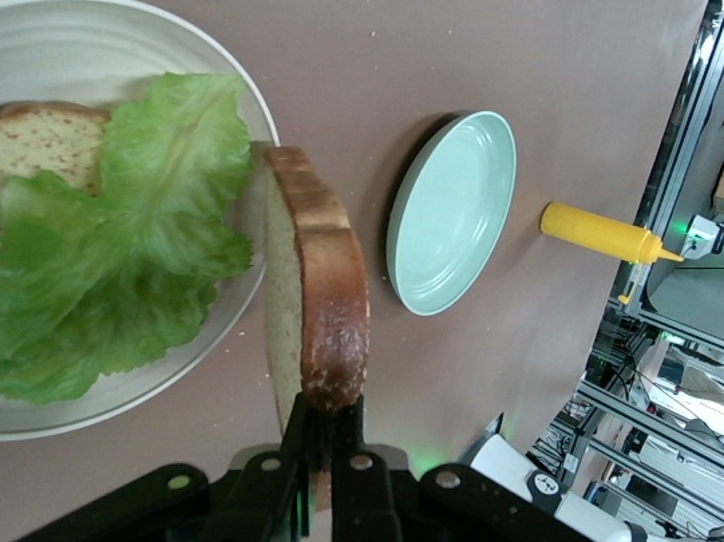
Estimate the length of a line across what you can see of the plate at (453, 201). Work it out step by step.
Physical size ≈ 19.9 cm
Edges: (410, 309), (489, 112)
Size in pixels = √((489 - 410)² + (309 - 112)²) = 212 px
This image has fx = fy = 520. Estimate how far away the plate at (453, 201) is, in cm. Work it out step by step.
Distance = focal length × physical size / size in pixels = 520 × 19.9 / 212 = 48.8 cm
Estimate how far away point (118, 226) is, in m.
0.223
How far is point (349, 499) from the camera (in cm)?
10.0
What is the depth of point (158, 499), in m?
0.102
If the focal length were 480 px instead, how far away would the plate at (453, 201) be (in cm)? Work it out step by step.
Distance = focal length × physical size / size in pixels = 480 × 19.9 / 212 = 45.1 cm
